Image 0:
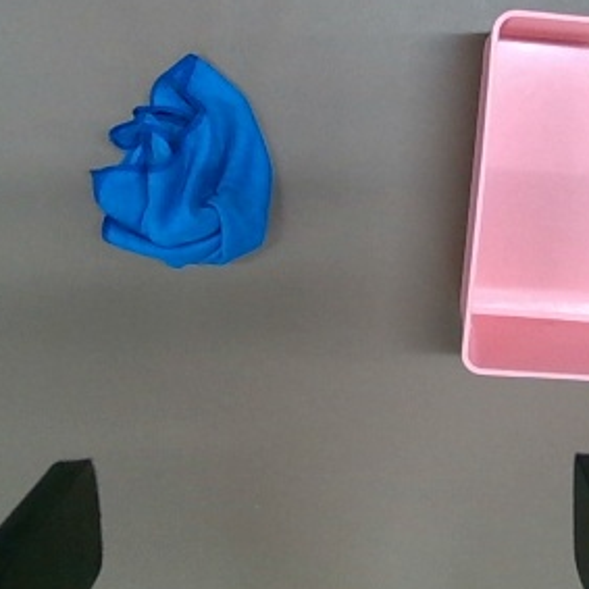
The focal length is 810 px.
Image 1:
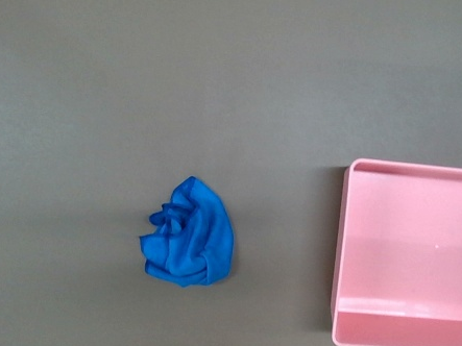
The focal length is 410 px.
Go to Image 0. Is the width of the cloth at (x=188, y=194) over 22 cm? no
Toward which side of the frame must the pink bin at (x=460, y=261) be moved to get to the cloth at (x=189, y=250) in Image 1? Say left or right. left
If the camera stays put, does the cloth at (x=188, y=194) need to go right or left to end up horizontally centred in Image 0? right
